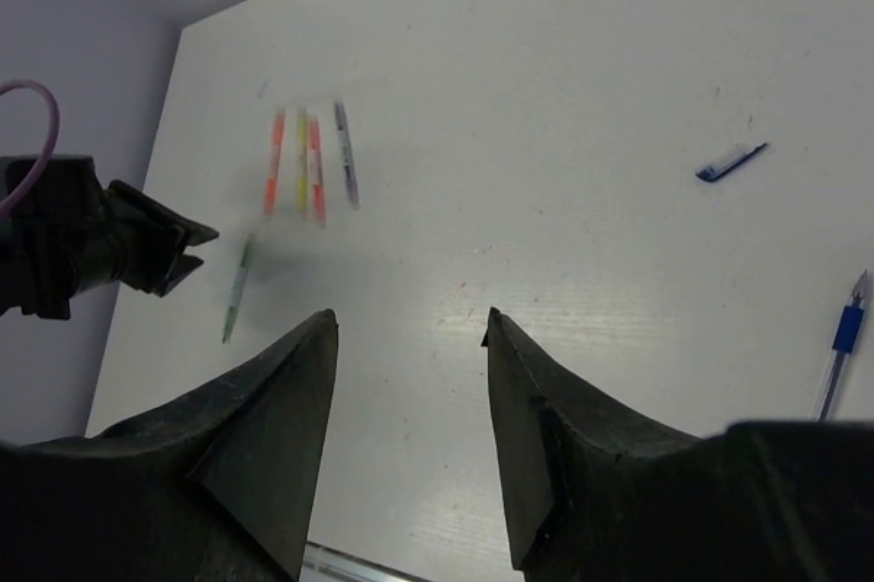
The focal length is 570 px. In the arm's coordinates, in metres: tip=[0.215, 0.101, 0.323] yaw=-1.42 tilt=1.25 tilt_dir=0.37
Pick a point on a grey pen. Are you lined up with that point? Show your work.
Grey pen: pixel (851, 318)
Going straight down, the gripper lands at: (678, 394)
Gap right in the picture ≈ 0.109 m
Gap up in the picture ≈ 0.042 m
Picture right, in the arm's axes = (cos(yaw), sin(yaw)) = (cos(-1.42), sin(-1.42)) = (0.150, -0.989)
Picture up, in the arm's axes = (-sin(yaw), cos(yaw)) = (0.989, 0.150)
Move = gap right × picture right + gap up × picture up = 0.109 × (0.150, -0.989) + 0.042 × (0.989, 0.150) = (0.058, -0.102) m
Target = tip + move = (0.215, 0.101) + (0.058, -0.102) = (0.273, -0.001) m
Length of the move = √(0.058² + (-0.102)²) = 0.117 m
Lined up (within 0.02 m)? 0.117 ≥ 0.02, so no
